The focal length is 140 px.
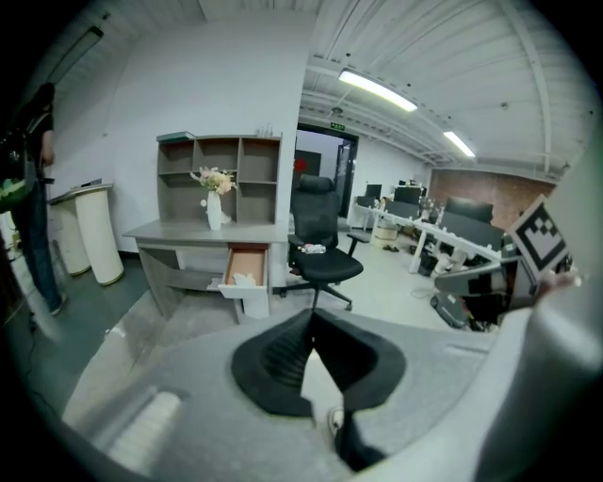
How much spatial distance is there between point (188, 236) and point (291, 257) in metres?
0.734

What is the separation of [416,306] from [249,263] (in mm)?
1800

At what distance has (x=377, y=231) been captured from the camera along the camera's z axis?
3102 millimetres

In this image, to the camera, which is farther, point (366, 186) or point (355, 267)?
point (366, 186)

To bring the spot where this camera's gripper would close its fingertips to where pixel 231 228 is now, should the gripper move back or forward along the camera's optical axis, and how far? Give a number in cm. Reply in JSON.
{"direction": "forward", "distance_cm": 71.1}

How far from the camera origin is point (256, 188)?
1.014m

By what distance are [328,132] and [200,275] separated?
4.225 m

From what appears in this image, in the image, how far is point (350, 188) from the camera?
3928 mm

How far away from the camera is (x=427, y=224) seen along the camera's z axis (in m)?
1.821

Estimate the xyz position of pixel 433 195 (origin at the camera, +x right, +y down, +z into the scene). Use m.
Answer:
(4.629, -1.564, 4.099)

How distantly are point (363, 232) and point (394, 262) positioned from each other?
1.925 m

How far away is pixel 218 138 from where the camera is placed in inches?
29.81

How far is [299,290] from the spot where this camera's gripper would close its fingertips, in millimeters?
1474

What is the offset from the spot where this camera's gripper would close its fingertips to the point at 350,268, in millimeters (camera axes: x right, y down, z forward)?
(339, 196, 993)

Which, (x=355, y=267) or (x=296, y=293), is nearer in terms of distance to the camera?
(x=355, y=267)

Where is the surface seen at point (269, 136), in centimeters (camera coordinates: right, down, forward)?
(-25.7, -68.7, 83.2)

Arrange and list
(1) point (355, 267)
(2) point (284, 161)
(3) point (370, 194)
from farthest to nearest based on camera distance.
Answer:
1. (3) point (370, 194)
2. (1) point (355, 267)
3. (2) point (284, 161)

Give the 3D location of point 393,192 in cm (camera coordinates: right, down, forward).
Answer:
(283.4, -150.5, 419.1)

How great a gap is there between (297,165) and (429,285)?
4.211 metres

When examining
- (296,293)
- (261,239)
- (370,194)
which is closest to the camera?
(261,239)

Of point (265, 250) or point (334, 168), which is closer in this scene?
point (265, 250)

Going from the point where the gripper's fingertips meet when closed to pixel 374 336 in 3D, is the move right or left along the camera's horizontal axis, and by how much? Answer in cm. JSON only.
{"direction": "right", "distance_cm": 2.7}

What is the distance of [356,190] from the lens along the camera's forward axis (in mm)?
3969

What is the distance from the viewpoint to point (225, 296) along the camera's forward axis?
593mm

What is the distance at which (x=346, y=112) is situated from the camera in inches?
103.56

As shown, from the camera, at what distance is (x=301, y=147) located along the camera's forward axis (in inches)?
148.87

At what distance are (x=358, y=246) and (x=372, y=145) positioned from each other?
313.6 cm
